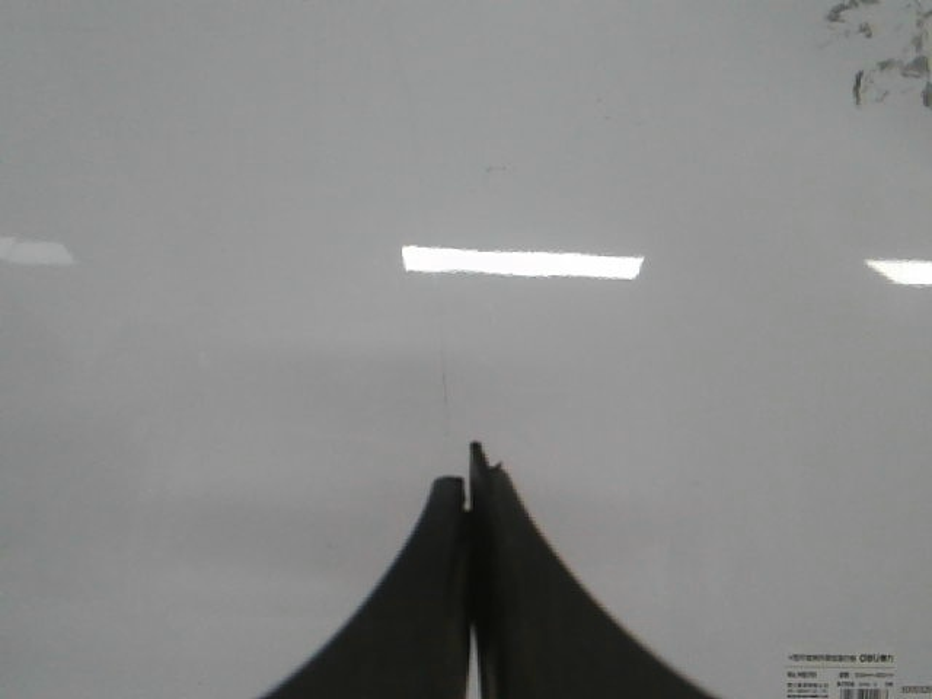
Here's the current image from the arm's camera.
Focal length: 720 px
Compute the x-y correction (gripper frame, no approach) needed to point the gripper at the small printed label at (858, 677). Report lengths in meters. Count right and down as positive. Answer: [0.175, 0.189]
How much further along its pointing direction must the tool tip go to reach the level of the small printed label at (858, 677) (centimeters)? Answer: 15.3
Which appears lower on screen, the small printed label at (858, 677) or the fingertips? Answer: the small printed label at (858, 677)
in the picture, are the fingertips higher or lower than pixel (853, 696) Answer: higher
